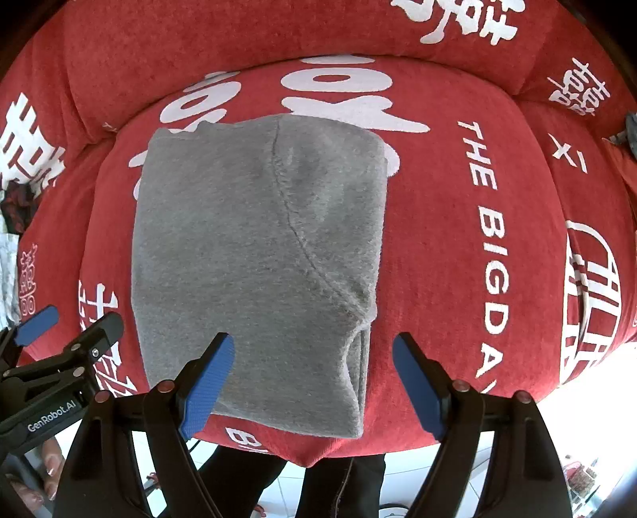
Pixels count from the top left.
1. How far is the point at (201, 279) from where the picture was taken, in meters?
approx. 0.176 m
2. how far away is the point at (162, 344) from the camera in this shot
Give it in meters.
approx. 0.178 m
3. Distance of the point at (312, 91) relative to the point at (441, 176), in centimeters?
approx. 18.6 cm
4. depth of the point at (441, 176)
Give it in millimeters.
approx. 214 mm
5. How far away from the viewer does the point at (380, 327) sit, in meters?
approx. 0.207 m
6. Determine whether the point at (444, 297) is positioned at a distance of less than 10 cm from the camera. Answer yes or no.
no
